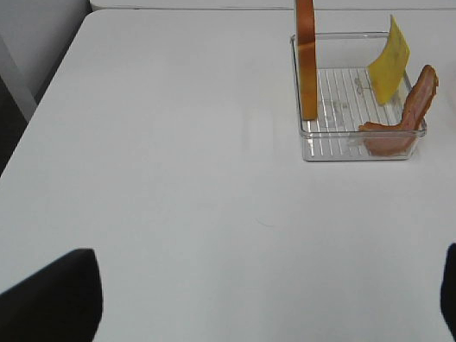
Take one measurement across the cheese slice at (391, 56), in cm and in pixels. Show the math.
Real size ≈ 8.5 cm
Edge pixels: (374, 96), (402, 33)
Size in pixels = √((402 − 374)² + (96 − 33)²) = 69 px
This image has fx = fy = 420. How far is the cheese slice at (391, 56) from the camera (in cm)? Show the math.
Distance from the camera = focal length × real size ÷ size in pixels = 420 × 8.5 ÷ 69 = 51.7 cm
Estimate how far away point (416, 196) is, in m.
0.447
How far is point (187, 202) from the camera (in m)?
0.437
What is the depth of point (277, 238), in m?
0.410
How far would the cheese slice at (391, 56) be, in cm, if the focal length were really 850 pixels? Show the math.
Distance from the camera = focal length × real size ÷ size in pixels = 850 × 8.5 ÷ 69 = 104.7 cm
